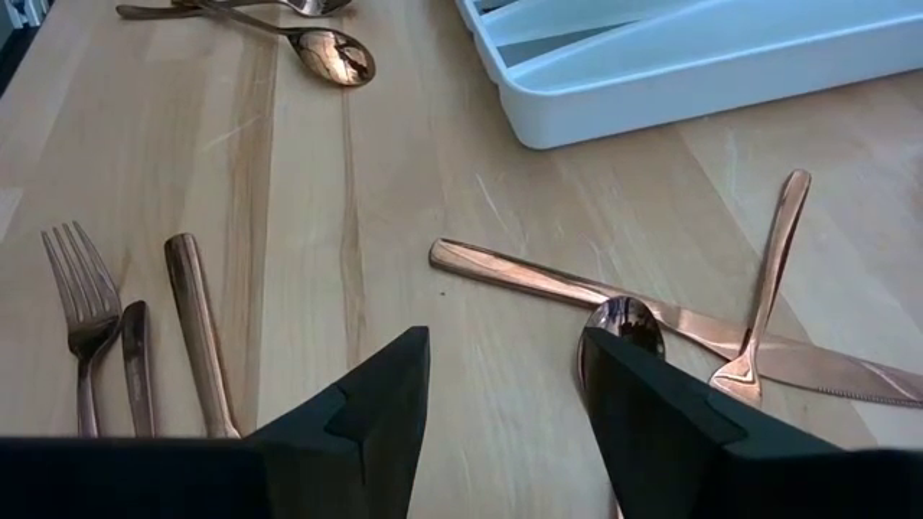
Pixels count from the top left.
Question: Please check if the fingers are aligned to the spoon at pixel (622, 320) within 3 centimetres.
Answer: Nope.

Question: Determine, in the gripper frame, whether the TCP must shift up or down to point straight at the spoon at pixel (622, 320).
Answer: Down.

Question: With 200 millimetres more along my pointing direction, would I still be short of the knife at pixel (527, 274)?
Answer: Nope.

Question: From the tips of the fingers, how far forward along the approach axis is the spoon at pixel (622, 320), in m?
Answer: 0.069 metres.

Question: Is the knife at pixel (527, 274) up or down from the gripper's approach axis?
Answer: Down.

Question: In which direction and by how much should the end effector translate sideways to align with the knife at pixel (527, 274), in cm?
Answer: Right by 1.8 centimetres.

